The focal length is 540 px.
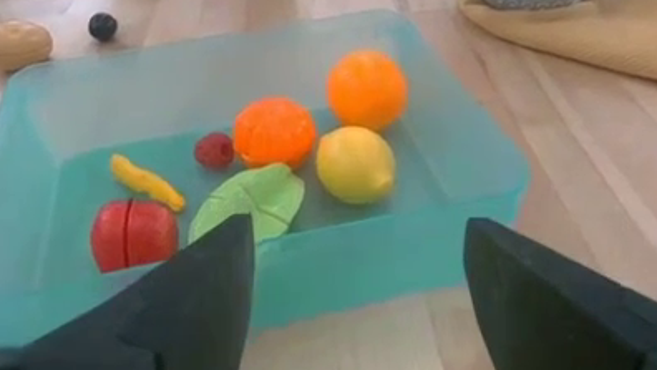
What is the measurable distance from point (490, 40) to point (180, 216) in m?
0.304

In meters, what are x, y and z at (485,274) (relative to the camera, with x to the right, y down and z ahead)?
(0.029, 0.016, 0.101)

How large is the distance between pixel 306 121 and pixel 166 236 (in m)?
0.112

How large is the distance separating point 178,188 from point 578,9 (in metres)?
0.349

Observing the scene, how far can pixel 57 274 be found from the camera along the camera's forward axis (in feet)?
0.947

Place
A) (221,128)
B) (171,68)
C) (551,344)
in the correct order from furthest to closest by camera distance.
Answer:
(221,128)
(171,68)
(551,344)

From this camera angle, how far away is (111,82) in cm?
34.5

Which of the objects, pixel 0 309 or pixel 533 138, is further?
pixel 533 138

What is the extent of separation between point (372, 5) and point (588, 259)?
12.89 inches

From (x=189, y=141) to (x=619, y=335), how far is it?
0.337 m

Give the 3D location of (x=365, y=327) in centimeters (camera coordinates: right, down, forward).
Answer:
(1.8, 6.8, 26.0)

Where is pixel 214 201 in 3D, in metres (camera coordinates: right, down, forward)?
(-0.060, 0.008, 0.280)

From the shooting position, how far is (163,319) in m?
0.064

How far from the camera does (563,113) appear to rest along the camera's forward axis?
0.380 metres

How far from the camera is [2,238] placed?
254 millimetres

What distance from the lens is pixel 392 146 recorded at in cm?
35.3

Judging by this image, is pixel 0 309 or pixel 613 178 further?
pixel 613 178

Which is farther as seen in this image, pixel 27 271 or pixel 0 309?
pixel 27 271

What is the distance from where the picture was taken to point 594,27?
423 mm

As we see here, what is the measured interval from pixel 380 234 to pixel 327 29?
177 mm

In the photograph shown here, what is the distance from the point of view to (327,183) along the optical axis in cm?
30.5

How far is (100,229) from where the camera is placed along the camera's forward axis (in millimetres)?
263

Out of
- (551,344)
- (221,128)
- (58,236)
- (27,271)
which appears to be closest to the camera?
(551,344)
